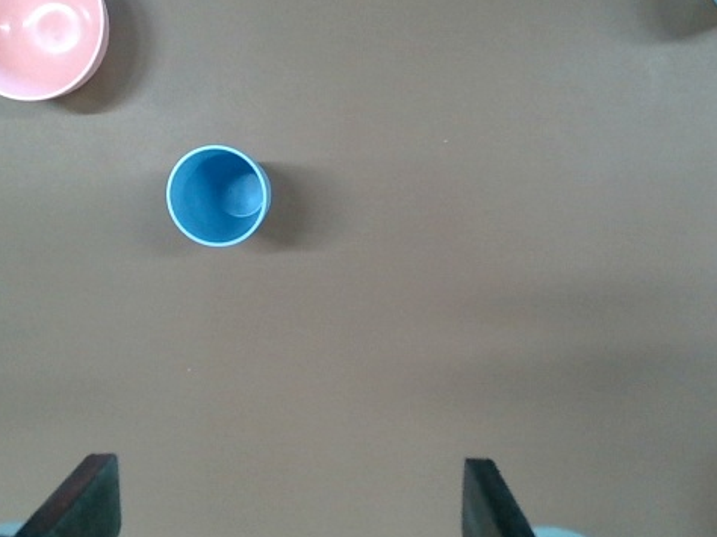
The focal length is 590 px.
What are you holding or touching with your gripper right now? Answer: My gripper is open and isn't holding or touching anything.
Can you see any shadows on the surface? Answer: Yes, there are some.
I'd like the distance from the camera to the pink bowl at pixel (24, 17). Answer in m. Just the number. Answer: 0.510
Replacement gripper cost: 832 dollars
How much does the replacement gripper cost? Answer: 832 dollars
What distance separates the surface at (194, 518) from the camera in m? Just the number. Answer: 0.612
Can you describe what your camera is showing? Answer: I'm looking down at a plain grey-brown surface with a blue cup on it, part of a pink bowl in the top left corner, and two dark gripper fingers at the bottom edge.
